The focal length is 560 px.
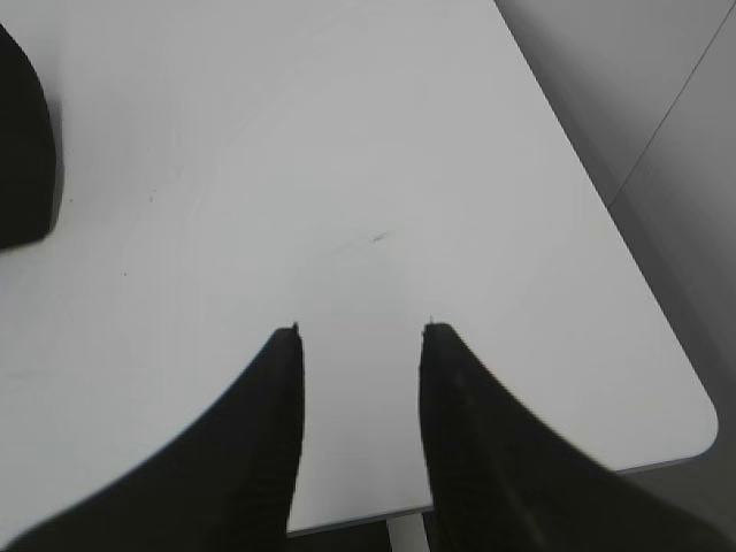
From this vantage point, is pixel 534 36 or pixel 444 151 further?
pixel 534 36

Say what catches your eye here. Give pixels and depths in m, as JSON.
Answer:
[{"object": "bag", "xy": [24, 150], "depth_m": 0.365}]

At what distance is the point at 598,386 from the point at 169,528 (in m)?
0.318

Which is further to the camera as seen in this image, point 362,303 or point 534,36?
point 534,36

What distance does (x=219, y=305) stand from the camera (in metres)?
0.356

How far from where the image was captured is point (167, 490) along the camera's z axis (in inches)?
2.55

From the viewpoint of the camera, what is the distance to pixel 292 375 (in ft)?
0.323

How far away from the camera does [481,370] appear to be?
98mm

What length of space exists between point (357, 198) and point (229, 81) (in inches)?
6.34

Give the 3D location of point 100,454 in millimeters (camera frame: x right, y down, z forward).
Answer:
(-145, 107, 306)

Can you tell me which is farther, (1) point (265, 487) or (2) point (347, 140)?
(2) point (347, 140)

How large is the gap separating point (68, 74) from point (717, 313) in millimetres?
546

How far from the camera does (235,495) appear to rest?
0.210 feet

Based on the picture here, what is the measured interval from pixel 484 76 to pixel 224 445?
1.492 feet

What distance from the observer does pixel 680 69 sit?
407 mm

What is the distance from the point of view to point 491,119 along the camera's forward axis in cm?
45.1

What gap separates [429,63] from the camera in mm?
485

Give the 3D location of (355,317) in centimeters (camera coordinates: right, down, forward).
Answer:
(-0.9, 3.9, 35.2)
